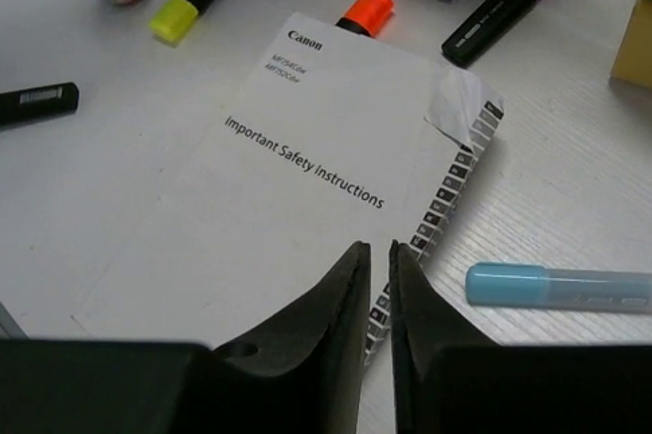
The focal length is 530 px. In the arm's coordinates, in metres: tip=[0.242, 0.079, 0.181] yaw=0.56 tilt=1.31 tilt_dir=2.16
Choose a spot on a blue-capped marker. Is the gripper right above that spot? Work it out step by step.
Blue-capped marker: pixel (492, 284)
Going straight down, the gripper lands at: (425, 345)
Error right in the image ≈ 0.039 m
Error up in the image ≈ 0.031 m
Image right, in the arm's axes = (cos(yaw), sin(yaw)) = (cos(0.56), sin(0.56)) = (0.847, 0.531)
Image up, in the arm's axes = (-sin(yaw), cos(yaw)) = (-0.531, 0.847)
Move = error right × image right + error up × image up = 0.039 × (0.847, 0.531) + 0.031 × (-0.531, 0.847) = (0.017, 0.047) m
New position = tip + move = (0.242, 0.079) + (0.017, 0.047) = (0.259, 0.126) m
Length of the move = √(0.017² + 0.047²) = 0.050 m
Lined up (within 0.02 m)? 0.050 ≥ 0.02, so no
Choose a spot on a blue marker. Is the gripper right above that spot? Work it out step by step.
Blue marker: pixel (6, 109)
Going straight down, the gripper lands at: (425, 345)
Error right in the image ≈ -0.314 m
Error up in the image ≈ 0.175 m
Image right, in the arm's axes = (cos(yaw), sin(yaw)) = (cos(0.56), sin(0.56)) = (0.847, 0.531)
Image up, in the arm's axes = (-sin(yaw), cos(yaw)) = (-0.531, 0.847)
Move = error right × image right + error up × image up = -0.314 × (0.847, 0.531) + 0.175 × (-0.531, 0.847) = (-0.359, -0.019) m
New position = tip + move = (0.242, 0.079) + (-0.359, -0.019) = (-0.117, 0.060) m
Length of the move = √((-0.359)² + (-0.019)²) = 0.360 m
Lined up (within 0.02 m)? 0.360 ≥ 0.02, so no
